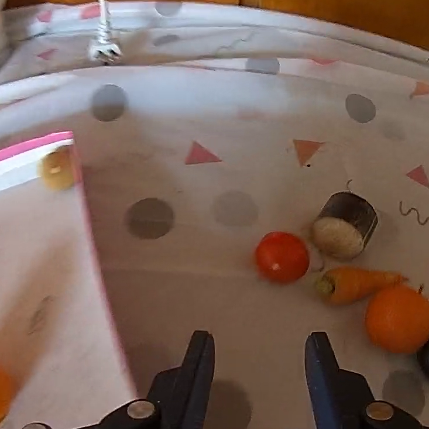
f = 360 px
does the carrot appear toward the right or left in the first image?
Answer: right
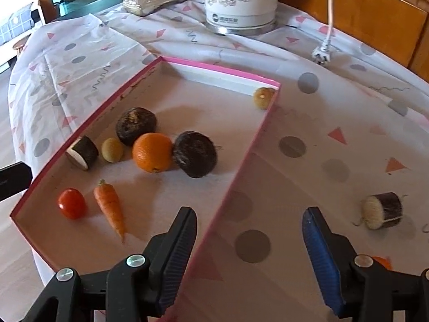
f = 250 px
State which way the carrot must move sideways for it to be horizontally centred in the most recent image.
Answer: right
